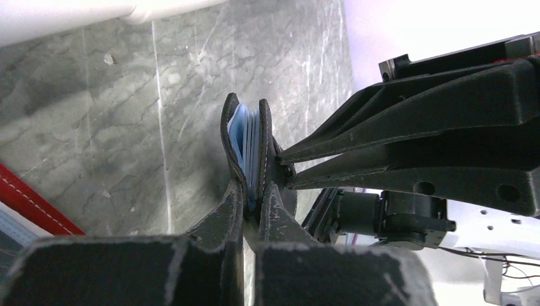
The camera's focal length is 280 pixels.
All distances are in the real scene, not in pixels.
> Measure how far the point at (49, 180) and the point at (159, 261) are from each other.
0.12 meters
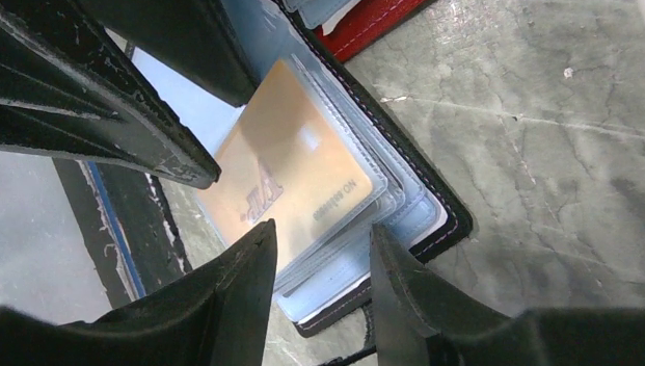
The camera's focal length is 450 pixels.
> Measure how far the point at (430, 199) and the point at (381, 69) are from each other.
0.04 meters
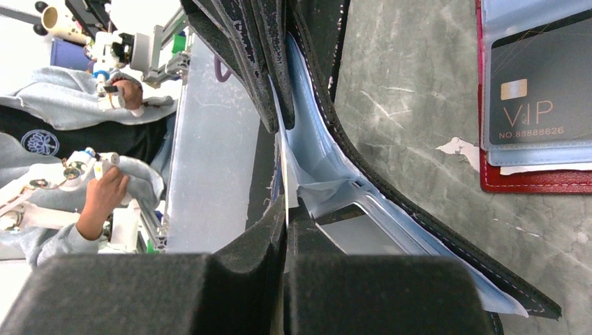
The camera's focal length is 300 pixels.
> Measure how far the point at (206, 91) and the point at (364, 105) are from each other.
0.40 meters
